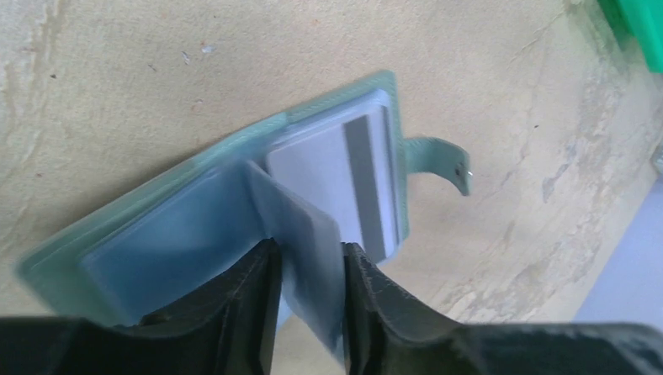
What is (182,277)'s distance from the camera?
139mm

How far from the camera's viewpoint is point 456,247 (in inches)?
10.90

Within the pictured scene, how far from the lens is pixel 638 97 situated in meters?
0.376

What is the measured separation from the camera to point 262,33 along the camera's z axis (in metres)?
0.133

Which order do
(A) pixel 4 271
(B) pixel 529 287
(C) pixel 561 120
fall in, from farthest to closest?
1. (B) pixel 529 287
2. (C) pixel 561 120
3. (A) pixel 4 271

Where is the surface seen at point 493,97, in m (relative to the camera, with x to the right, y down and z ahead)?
(0.103, -0.057, 0.231)

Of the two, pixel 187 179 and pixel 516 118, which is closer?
pixel 187 179

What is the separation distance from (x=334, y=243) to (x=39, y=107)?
0.313 feet

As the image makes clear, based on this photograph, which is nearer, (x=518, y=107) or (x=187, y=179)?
(x=187, y=179)

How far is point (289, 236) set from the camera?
0.430ft

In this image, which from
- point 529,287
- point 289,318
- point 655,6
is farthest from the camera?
point 529,287

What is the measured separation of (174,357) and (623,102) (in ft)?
1.493

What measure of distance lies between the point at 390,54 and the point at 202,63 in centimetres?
8.8

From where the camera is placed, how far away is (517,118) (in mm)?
257

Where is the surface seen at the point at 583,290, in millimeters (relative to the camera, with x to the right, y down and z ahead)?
(391, 160, 560)

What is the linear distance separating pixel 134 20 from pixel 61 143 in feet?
0.144

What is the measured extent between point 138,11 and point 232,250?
0.298ft

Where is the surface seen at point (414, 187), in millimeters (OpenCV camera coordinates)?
(50, 0, 219)

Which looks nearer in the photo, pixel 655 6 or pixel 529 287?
pixel 655 6

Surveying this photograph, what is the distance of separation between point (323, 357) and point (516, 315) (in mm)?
290

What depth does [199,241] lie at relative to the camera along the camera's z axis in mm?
139

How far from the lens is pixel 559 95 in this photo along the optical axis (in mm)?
280

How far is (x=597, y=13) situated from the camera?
0.873ft
